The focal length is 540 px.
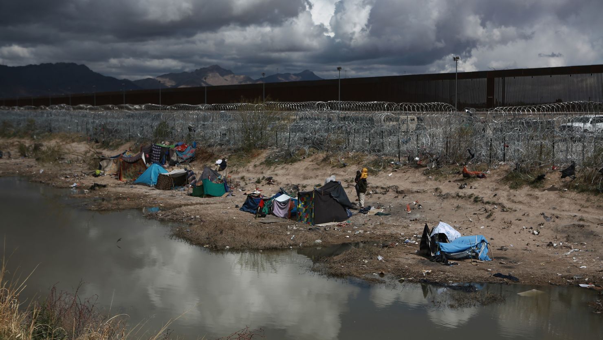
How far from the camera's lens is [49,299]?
998cm

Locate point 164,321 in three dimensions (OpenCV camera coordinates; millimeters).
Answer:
(-2597, 2879, 10305)

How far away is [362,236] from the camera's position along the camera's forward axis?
52.1ft

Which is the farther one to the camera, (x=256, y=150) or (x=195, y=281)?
(x=256, y=150)

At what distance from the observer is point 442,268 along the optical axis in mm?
12594

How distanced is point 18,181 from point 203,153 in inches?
415

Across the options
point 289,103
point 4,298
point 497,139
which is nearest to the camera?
point 4,298

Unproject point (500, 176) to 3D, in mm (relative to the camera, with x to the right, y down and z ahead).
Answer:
(6880, 239, 18750)

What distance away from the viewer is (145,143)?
3694cm

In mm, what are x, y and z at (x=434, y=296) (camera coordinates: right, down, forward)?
(2760, 2637, 11289)

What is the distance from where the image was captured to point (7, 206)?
22.5 m

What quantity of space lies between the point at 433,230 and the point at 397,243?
1559 millimetres

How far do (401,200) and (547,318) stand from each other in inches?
357

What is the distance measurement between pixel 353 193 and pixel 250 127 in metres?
10.9

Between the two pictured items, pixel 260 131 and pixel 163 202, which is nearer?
pixel 163 202

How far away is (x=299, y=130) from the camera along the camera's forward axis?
28594mm

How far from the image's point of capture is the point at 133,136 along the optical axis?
131ft

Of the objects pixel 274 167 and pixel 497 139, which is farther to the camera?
pixel 274 167

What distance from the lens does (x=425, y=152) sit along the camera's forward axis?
21938 millimetres

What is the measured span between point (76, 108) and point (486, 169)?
66.3 m

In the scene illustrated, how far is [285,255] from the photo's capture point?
14617 millimetres

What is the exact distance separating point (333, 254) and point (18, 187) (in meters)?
21.0

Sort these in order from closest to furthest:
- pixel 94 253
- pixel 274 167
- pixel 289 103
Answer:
pixel 94 253
pixel 274 167
pixel 289 103
